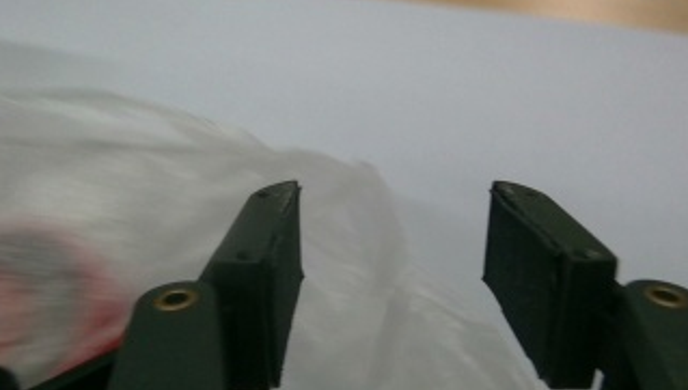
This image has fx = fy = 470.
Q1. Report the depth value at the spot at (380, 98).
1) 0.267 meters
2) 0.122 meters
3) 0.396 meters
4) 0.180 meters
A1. 1

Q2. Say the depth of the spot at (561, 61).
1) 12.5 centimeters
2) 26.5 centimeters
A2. 2

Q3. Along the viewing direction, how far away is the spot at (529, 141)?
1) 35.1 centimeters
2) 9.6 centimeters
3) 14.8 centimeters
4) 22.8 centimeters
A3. 4

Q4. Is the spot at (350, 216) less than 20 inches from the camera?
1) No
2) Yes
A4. 2

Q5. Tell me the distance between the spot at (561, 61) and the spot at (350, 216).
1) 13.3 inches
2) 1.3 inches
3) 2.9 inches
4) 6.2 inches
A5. 4

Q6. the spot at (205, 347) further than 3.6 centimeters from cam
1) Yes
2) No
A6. 1

